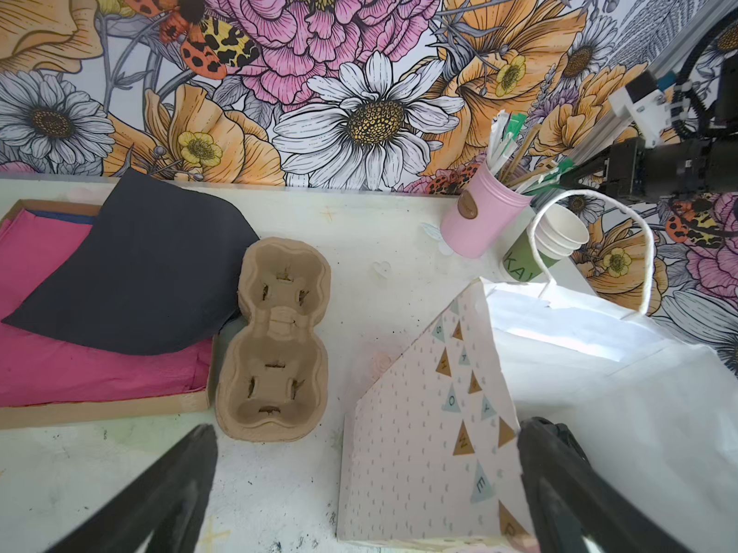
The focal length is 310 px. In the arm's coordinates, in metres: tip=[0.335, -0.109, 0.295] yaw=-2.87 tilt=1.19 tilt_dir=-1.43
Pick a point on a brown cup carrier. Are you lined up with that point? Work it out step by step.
Brown cup carrier: pixel (274, 371)
Spot straight below the gripper: (273, 518)
Offset right in the picture: about -0.025 m
Offset up in the picture: about 0.122 m
Picture right, in the arm's axes = (cos(yaw), sin(yaw)) = (cos(-2.87), sin(-2.87)) = (-0.963, -0.268)
Picture up, in the arm's axes = (-sin(yaw), cos(yaw)) = (0.268, -0.963)
Move = offset right * picture right + offset up * picture up = -0.025 * (-0.963, -0.268) + 0.122 * (0.268, -0.963) = (0.057, -0.111) m
New position = tip + move = (0.335, -0.109) + (0.057, -0.111) = (0.392, -0.220) m
Length of the move = sqrt(0.057^2 + (-0.111)^2) = 0.125 m
Lined up (within 0.02 m)? 0.125 >= 0.02, so no
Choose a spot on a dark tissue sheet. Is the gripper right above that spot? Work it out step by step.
Dark tissue sheet: pixel (139, 294)
Spot straight below the gripper: (273, 518)
Offset right in the picture: about -0.175 m
Offset up in the picture: about 0.171 m
Picture right, in the arm's axes = (cos(yaw), sin(yaw)) = (cos(-2.87), sin(-2.87)) = (-0.963, -0.268)
Picture up, in the arm's axes = (-sin(yaw), cos(yaw)) = (0.268, -0.963)
Move = offset right * picture right + offset up * picture up = -0.175 * (-0.963, -0.268) + 0.171 * (0.268, -0.963) = (0.214, -0.118) m
New position = tip + move = (0.335, -0.109) + (0.214, -0.118) = (0.549, -0.227) m
Length of the move = sqrt(0.214^2 + (-0.118)^2) = 0.244 m
Lined up (within 0.02 m)? 0.244 >= 0.02, so no
